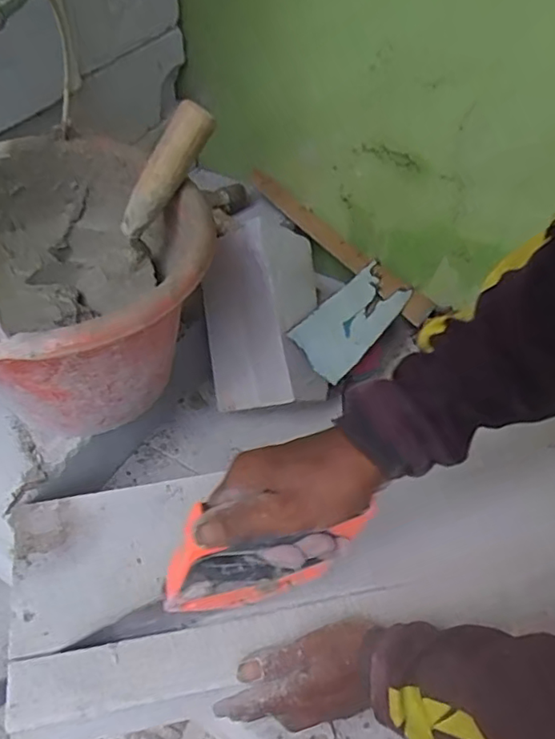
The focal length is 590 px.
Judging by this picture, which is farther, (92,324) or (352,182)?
(352,182)

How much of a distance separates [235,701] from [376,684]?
13.3 centimetres

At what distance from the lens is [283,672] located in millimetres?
441

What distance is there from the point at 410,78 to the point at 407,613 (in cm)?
57.8

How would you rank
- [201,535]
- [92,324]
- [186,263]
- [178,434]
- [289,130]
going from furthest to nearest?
1. [289,130]
2. [178,434]
3. [186,263]
4. [92,324]
5. [201,535]

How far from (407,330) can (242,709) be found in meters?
0.545

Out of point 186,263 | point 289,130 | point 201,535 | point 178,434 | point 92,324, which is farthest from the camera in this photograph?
point 289,130

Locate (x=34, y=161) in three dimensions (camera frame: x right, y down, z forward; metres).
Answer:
(-0.240, -0.203, 0.587)

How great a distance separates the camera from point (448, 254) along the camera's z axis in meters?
0.807

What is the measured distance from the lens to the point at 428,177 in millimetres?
761

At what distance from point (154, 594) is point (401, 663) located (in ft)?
0.710

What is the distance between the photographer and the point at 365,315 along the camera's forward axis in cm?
74.9

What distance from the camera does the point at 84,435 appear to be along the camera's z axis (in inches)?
23.38

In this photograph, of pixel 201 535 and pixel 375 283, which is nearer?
pixel 201 535

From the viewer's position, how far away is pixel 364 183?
31.84 inches

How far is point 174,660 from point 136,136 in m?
0.650

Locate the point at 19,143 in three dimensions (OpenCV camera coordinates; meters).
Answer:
(-0.249, -0.216, 0.576)

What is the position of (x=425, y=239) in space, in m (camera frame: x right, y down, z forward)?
(0.196, -0.170, 0.801)

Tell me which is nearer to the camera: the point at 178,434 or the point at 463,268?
the point at 178,434

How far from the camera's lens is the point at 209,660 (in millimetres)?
461

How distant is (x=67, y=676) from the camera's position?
1.463 feet

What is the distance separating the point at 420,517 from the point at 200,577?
22.6 centimetres

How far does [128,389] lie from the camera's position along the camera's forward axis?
0.554 meters
